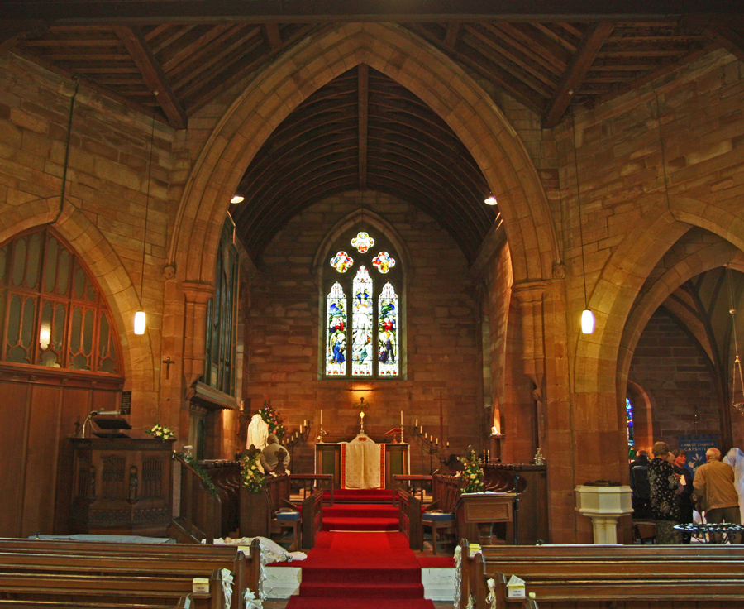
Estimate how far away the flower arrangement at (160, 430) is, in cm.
771.1
